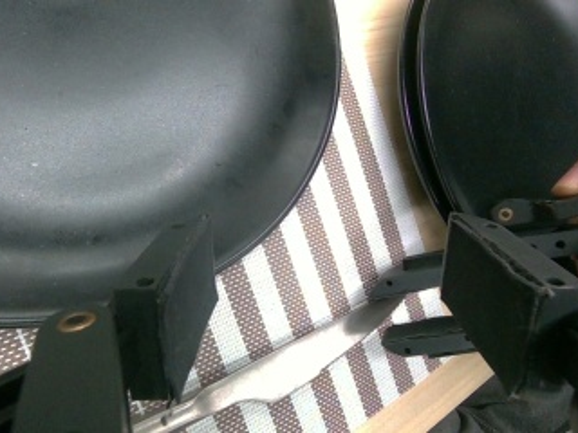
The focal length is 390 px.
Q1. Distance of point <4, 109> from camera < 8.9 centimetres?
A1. no

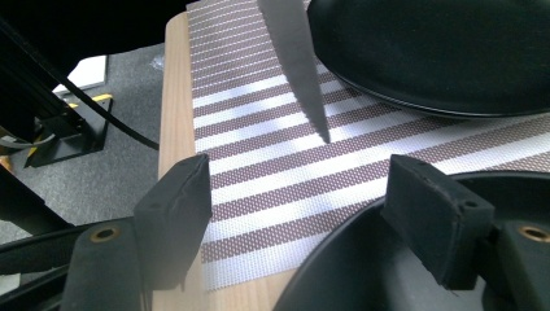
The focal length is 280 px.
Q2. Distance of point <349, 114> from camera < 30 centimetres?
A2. yes

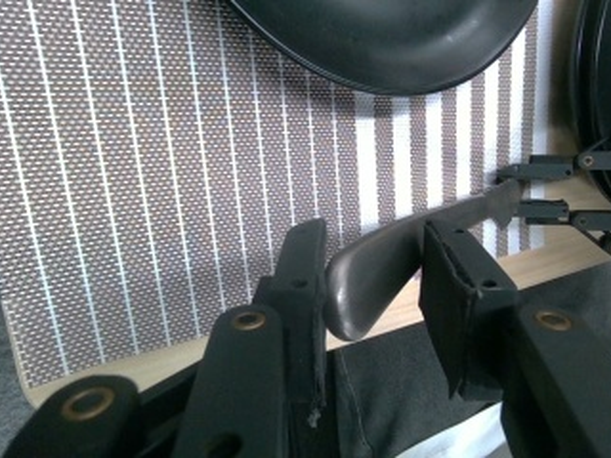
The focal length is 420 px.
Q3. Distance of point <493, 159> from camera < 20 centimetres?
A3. no

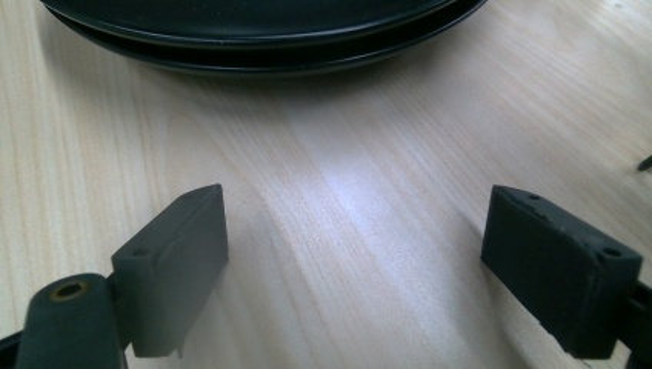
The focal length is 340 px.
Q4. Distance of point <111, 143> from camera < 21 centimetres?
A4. yes

